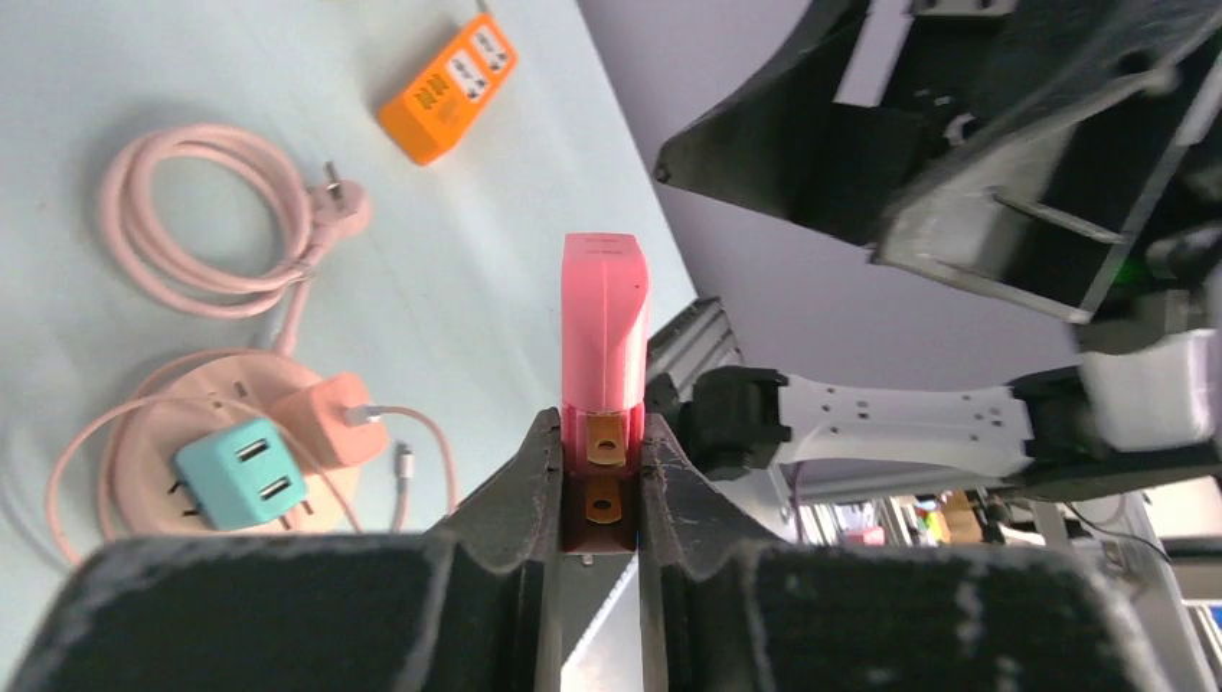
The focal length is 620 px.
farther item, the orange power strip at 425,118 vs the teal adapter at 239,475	The orange power strip
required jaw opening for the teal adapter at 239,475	42 millimetres
